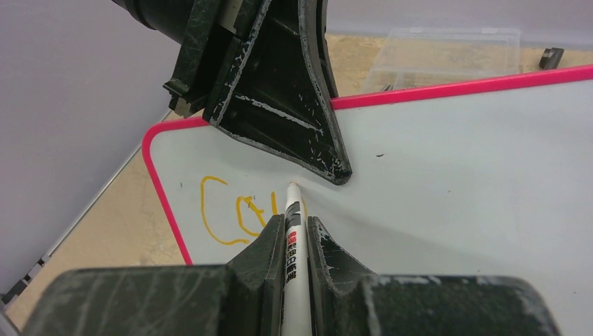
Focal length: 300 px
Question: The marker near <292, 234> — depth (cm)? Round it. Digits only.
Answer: 12

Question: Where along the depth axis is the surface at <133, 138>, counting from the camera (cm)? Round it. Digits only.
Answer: 64

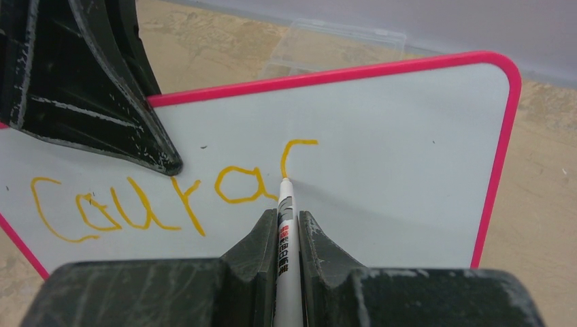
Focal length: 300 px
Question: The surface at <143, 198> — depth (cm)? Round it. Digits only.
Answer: 20

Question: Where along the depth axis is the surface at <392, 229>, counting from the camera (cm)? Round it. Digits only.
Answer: 21

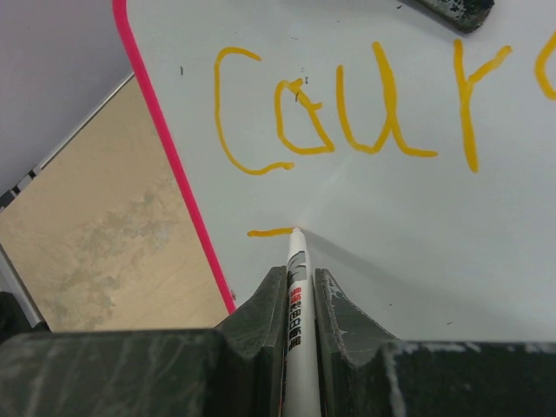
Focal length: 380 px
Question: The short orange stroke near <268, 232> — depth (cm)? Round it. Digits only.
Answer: 19

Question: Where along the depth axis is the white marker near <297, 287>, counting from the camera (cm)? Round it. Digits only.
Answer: 12

